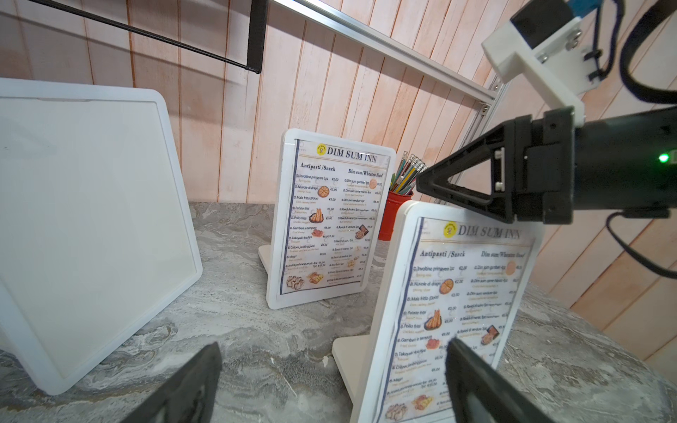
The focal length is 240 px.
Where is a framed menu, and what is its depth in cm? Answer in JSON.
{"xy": [335, 172], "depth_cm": 28.4}
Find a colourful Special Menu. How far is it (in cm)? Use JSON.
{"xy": [469, 259], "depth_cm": 20.0}
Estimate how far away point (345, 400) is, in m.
0.25
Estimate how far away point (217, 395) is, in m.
0.22
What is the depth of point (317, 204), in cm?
29.0
